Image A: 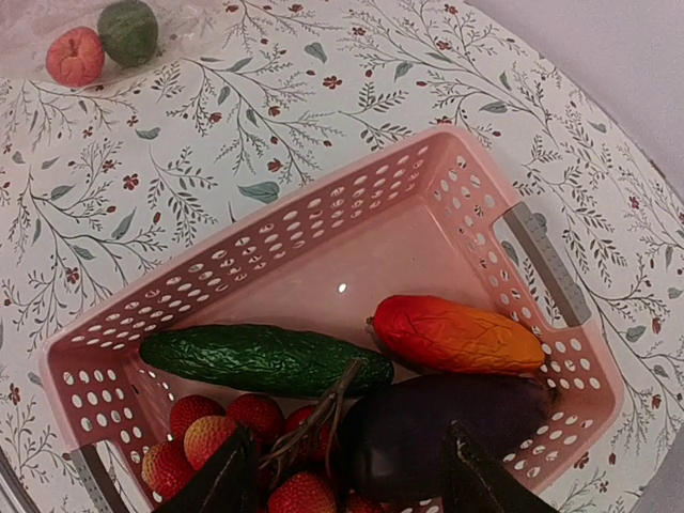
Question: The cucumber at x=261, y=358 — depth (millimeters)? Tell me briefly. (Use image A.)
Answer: The depth is 203 millimeters.

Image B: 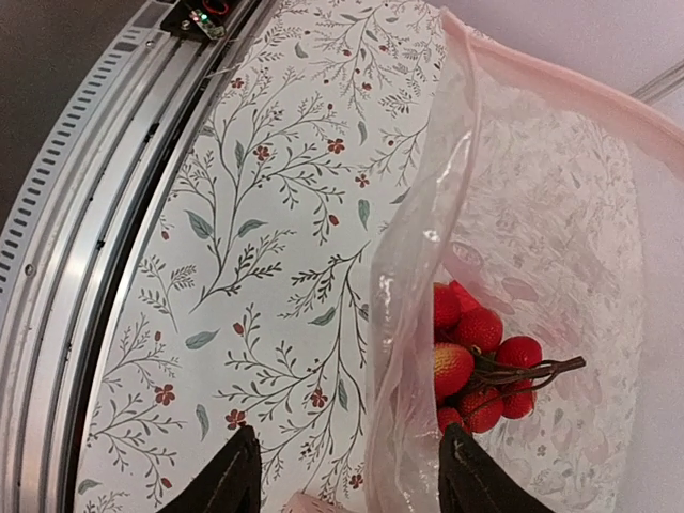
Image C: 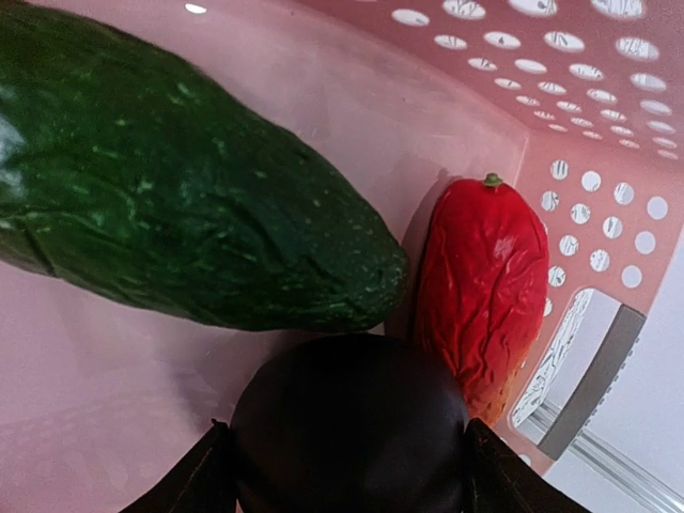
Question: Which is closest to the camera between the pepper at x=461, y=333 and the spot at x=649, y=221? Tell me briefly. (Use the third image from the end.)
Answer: The pepper at x=461, y=333 is nearer the lens.

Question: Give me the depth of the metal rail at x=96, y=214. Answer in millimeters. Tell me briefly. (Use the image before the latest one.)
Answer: About 277 millimeters from the camera.

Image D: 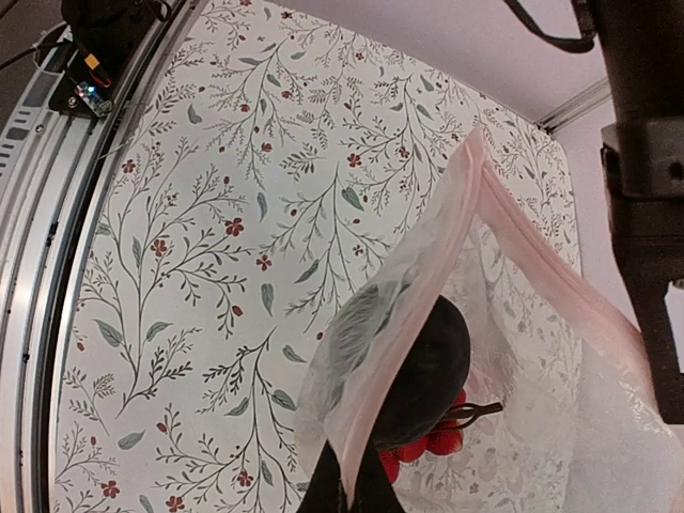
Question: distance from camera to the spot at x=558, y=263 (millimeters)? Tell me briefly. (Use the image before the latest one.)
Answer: 139 millimeters or so.

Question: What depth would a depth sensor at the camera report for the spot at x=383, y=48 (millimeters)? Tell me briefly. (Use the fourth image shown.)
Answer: About 497 millimeters.

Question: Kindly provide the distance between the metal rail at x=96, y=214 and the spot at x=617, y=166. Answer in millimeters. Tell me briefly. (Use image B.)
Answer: I get 804 millimeters.

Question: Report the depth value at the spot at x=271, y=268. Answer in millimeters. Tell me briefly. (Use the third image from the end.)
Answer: 315 millimeters, roughly.

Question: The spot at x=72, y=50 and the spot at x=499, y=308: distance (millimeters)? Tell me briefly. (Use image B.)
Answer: I get 584 millimeters.

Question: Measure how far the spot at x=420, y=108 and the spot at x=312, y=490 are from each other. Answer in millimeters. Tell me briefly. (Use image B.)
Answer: That's roughly 428 millimeters.

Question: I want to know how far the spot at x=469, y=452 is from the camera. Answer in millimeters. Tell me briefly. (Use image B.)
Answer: The spot at x=469, y=452 sits about 72 millimeters away.

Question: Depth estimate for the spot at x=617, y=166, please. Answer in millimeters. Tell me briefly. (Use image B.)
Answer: Looks like 547 millimeters.

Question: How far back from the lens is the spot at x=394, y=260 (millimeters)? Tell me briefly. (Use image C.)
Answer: Around 84 millimeters.

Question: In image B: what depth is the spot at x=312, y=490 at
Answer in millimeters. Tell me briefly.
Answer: Around 275 millimeters.

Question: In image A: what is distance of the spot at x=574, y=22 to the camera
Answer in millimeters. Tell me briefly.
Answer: I'd estimate 292 millimeters.

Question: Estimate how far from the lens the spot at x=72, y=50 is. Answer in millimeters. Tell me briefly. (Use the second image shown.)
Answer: Approximately 301 millimeters.

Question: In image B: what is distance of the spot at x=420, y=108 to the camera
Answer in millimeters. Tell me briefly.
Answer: 415 millimeters or so.

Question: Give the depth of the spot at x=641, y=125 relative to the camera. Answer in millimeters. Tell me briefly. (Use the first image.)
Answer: Close to 312 millimeters.

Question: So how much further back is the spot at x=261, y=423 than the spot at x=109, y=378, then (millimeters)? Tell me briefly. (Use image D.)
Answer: By about 44 millimeters.

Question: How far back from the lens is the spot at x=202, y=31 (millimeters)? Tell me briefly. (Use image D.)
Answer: It's 387 millimeters away.

